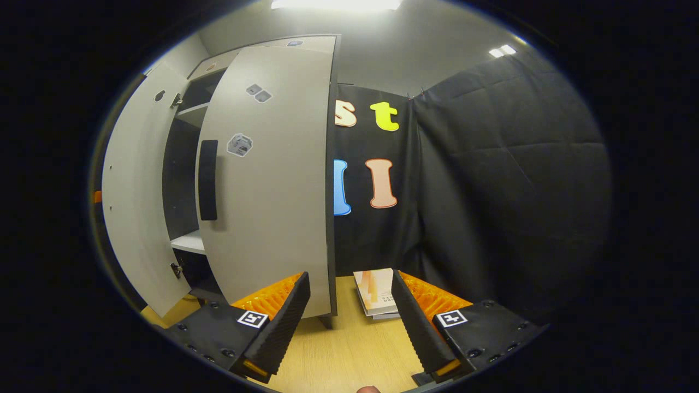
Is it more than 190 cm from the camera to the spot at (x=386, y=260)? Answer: No
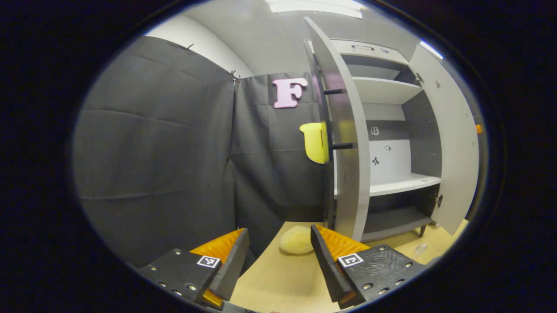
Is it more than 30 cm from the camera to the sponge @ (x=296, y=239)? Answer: Yes
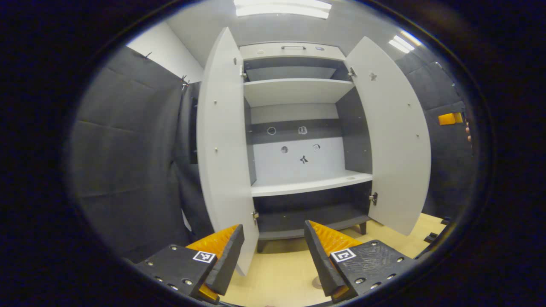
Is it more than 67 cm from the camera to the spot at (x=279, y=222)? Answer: No
